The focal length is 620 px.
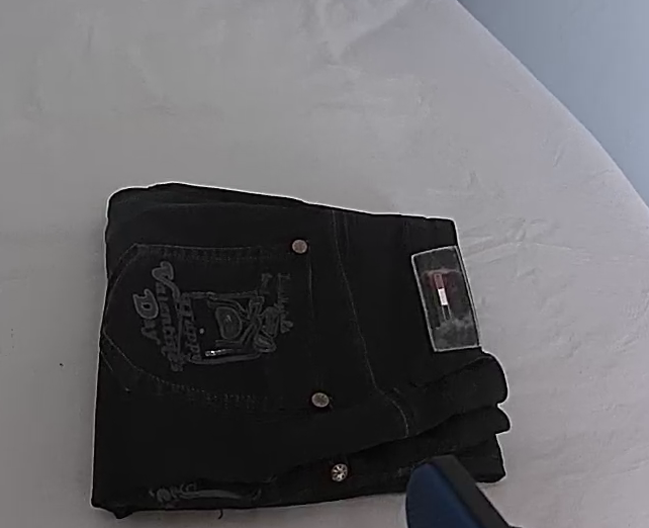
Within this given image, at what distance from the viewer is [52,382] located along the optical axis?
36.3cm

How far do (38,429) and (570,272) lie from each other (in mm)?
460

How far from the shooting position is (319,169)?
581 millimetres

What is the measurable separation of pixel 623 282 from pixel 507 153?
0.20 m

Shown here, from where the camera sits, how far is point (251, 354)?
1.271 ft

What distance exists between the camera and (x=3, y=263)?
42.4cm

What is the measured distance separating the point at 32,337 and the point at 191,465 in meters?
0.15

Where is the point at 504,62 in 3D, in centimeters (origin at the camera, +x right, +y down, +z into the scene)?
(27.7, -28.5, 84.8)

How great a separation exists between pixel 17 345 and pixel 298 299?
19.5 centimetres

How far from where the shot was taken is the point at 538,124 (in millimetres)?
730

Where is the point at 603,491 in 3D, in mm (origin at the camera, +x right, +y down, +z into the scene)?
(209, 153, 392)

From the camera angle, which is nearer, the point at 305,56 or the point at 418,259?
the point at 418,259

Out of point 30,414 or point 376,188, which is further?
point 376,188

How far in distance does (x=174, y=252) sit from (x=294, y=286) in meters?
0.09

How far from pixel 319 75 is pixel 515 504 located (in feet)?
1.73

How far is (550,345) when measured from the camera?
1.562 feet

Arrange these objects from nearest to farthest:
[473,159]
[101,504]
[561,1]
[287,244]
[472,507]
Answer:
[472,507] → [101,504] → [287,244] → [473,159] → [561,1]

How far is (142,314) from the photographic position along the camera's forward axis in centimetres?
38.0

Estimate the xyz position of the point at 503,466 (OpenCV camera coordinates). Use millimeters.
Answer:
(127, 131, 391)

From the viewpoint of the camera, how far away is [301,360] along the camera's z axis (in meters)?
0.39

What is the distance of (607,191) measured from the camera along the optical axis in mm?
658

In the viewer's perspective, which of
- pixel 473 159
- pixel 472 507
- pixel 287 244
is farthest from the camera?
pixel 473 159

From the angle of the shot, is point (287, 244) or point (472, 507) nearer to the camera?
point (472, 507)
